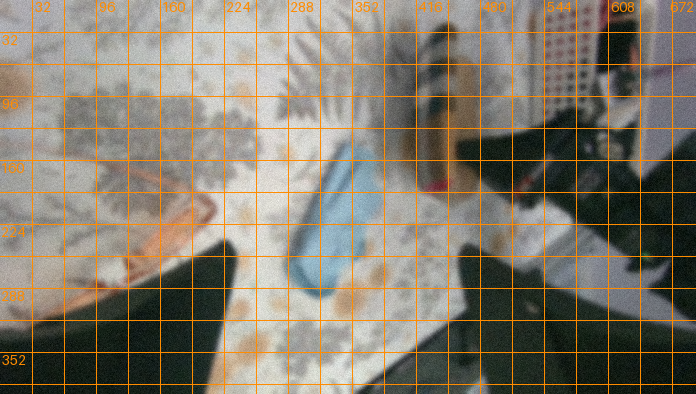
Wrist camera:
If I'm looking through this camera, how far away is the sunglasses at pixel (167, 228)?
I'd say 26.9 cm.
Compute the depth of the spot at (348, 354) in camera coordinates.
The spot at (348, 354) sits about 39.3 cm away.
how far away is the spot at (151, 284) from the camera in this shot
10.0 cm, roughly.
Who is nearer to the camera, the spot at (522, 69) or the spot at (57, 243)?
The closer one is the spot at (57, 243).
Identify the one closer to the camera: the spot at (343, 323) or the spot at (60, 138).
The spot at (60, 138) is nearer the lens.
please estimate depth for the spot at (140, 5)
Close to 24.5 cm.
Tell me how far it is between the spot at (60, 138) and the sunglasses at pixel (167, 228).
Roughly 8.3 cm in a straight line.
